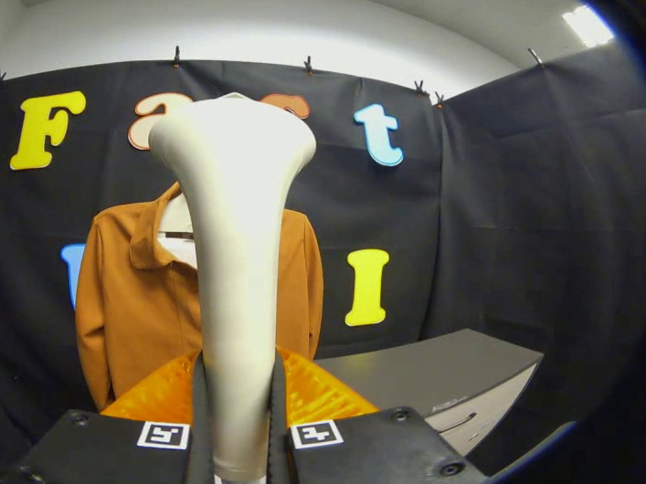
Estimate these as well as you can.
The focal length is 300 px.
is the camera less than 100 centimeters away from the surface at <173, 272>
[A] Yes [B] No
A
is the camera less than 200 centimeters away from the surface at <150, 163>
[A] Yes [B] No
A
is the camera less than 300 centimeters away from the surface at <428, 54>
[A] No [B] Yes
B
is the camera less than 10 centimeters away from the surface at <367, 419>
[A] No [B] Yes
B
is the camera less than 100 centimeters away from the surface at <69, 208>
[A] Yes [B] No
A
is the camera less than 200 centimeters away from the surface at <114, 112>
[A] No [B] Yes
B
